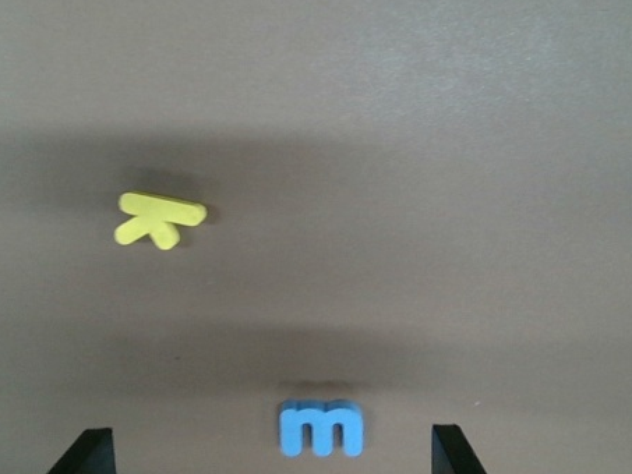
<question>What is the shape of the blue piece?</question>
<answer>A lowercase letter m</answer>
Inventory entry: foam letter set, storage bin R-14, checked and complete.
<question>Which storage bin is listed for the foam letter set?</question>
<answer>Bin R-14</answer>
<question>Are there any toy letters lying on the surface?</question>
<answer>Yes, there are toy letters on the surface.</answer>
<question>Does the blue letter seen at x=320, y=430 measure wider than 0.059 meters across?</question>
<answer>Nope.</answer>
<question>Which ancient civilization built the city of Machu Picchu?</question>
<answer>The Inca civilization built Machu Picchu.</answer>
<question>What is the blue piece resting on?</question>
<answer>A plain greyish-brown surface</answer>
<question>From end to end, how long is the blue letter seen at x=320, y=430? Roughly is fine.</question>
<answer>Around 0.04 meters.</answer>
